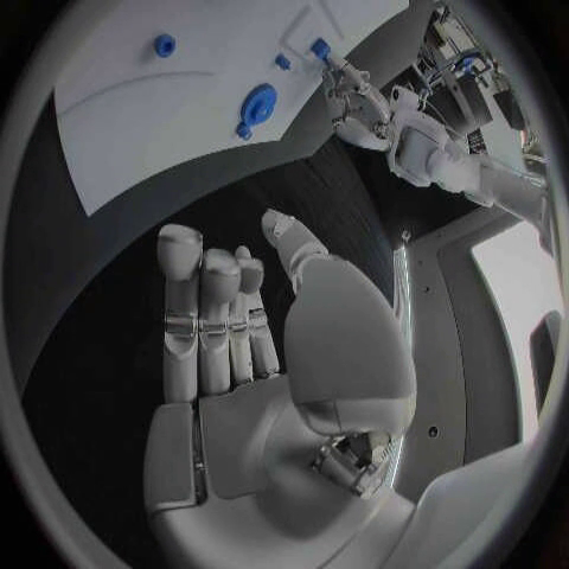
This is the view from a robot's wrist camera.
Query: Let me know the depth of point (343, 198). Use feet.
Result: 5.0 ft
Query: Which is closest to the camera between point (144, 223) and point (384, 186)?
Result: point (144, 223)
Query: Quick one: depth of point (145, 200), in feet?
Result: 0.5 ft
Query: distance point (384, 186) and point (403, 243)
Use feet.
Result: 3.1 ft
Query: Would point (403, 243) be more than 15 ft from the camera in this shot? Reply YES or NO.
Result: NO
